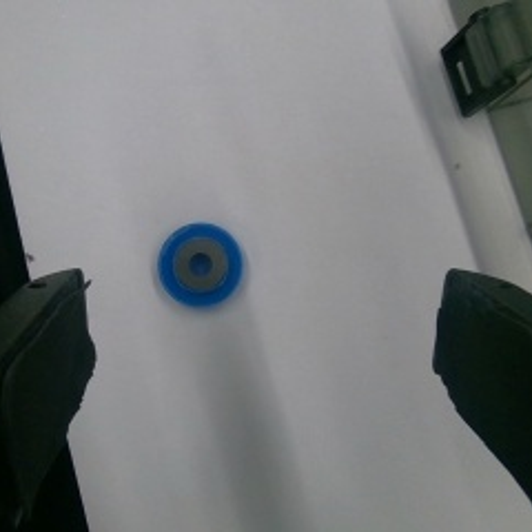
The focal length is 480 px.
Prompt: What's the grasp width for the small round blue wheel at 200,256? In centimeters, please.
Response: For the small round blue wheel at 200,256, the width is 2.8 centimeters.

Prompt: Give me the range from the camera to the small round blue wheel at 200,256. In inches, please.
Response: The camera is separated from the small round blue wheel at 200,256 by 6.6 inches.

